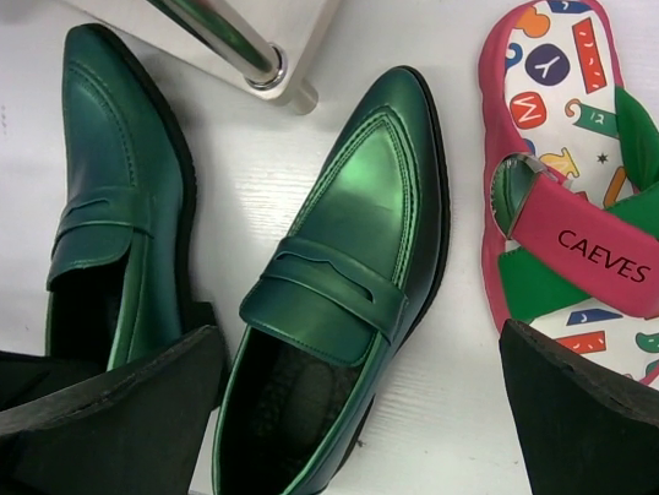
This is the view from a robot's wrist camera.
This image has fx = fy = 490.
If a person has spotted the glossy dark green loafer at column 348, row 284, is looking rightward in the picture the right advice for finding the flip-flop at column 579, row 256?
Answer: Yes
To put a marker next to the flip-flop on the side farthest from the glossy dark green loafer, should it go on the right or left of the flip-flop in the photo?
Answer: Right
